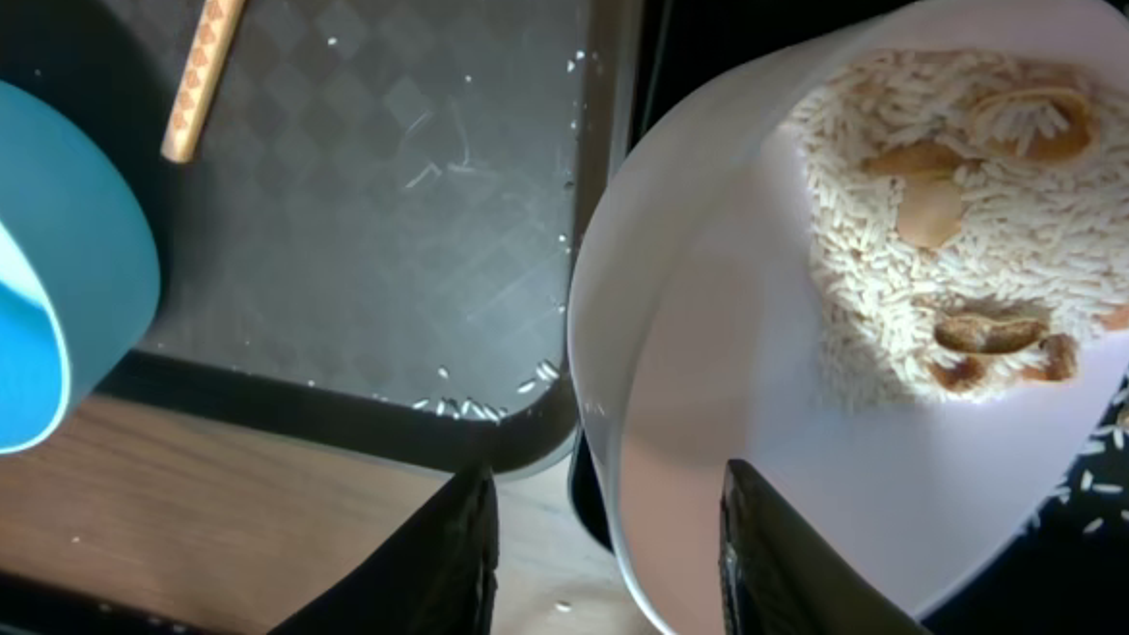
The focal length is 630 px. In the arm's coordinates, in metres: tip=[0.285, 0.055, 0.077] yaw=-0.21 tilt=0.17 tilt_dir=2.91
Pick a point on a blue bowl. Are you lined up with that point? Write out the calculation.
Blue bowl: at (72, 246)
Where the gripper would land: (654, 282)
Offset right in the image ~ -0.155 m
Offset up in the image ~ 0.010 m
Image right, in the arm's axes = (cos(yaw), sin(yaw)) = (cos(-0.21), sin(-0.21)) = (0.978, -0.208)
Image up, in the arm's axes = (-sin(yaw), cos(yaw)) = (0.208, 0.978)
Move = offset right * image right + offset up * image up = -0.155 * (0.978, -0.208) + 0.010 * (0.208, 0.978) = (-0.150, 0.042) m
New position = tip + move = (0.285, 0.055) + (-0.150, 0.042) = (0.135, 0.097) m
Length of the move = sqrt((-0.150)**2 + 0.042**2) = 0.156 m
Lined up (within 0.02 m)? 0.156 >= 0.02, so no
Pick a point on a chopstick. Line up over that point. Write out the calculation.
Chopstick: at (226, 16)
Where the gripper would land: (654, 282)
Offset right in the image ~ -0.113 m
Offset up in the image ~ 0.067 m
Image right, in the arm's axes = (cos(yaw), sin(yaw)) = (cos(-0.21), sin(-0.21)) = (0.978, -0.208)
Image up, in the arm's axes = (-sin(yaw), cos(yaw)) = (0.208, 0.978)
Move = offset right * image right + offset up * image up = -0.113 * (0.978, -0.208) + 0.067 * (0.208, 0.978) = (-0.097, 0.089) m
New position = tip + move = (0.285, 0.055) + (-0.097, 0.089) = (0.188, 0.144) m
Length of the move = sqrt((-0.097)**2 + 0.089**2) = 0.132 m
Already lined up (within 0.02 m)? 0.132 >= 0.02, so no
